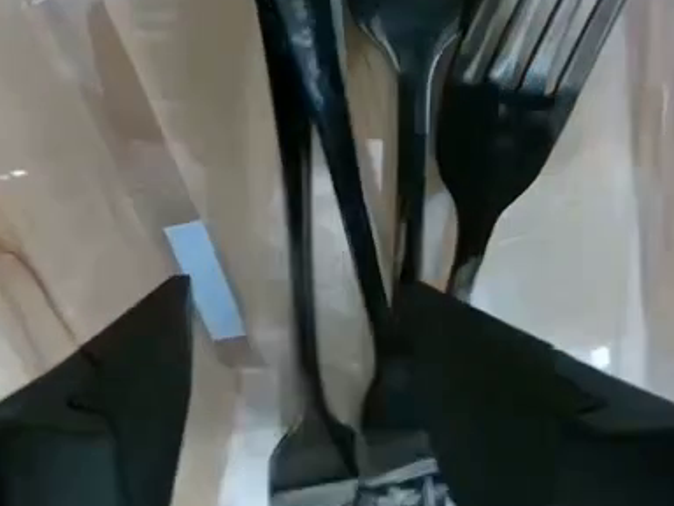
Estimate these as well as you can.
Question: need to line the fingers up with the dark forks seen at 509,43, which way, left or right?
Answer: I'm going with right.

